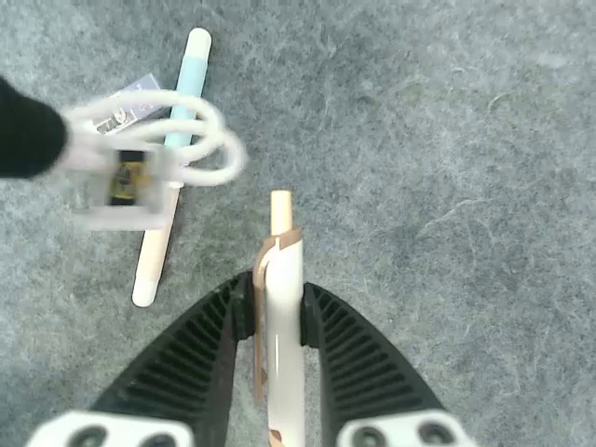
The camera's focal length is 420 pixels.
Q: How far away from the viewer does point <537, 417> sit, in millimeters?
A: 238 mm
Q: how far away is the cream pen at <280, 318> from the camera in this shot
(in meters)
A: 0.125 m
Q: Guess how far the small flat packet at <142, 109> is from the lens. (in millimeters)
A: 215 mm
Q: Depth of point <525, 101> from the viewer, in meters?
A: 0.231 m
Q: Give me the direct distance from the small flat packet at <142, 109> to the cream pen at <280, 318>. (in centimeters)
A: 14.7 cm
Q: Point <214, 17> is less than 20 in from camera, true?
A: yes
